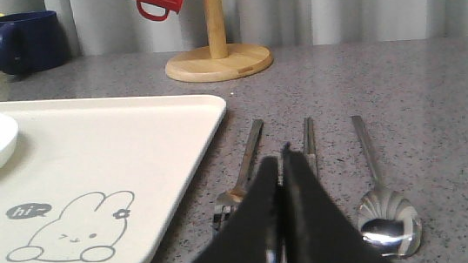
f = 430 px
From the camera's view, relative to the tray at (x=97, y=174), the spoon at (x=389, y=223) is on the right.
Left/right direction to push the tray at (x=97, y=174) to the fork at (x=229, y=200): right.
